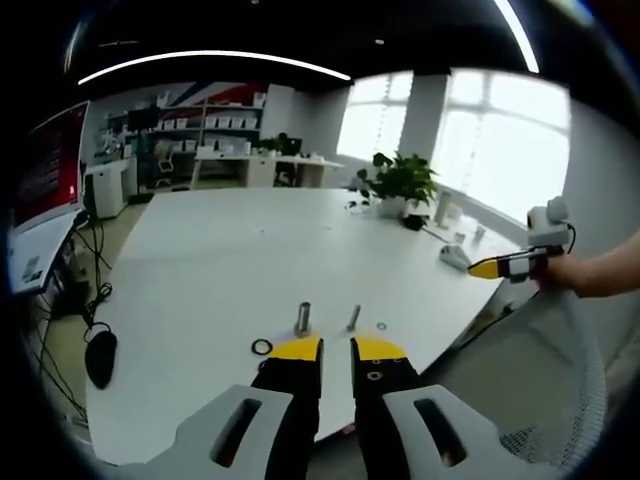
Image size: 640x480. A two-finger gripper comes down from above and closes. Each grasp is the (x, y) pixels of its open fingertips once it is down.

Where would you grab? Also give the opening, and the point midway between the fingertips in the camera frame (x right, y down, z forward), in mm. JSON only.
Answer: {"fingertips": [[291, 316], [314, 319]], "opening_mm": 38, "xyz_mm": [-52, 122, 334]}

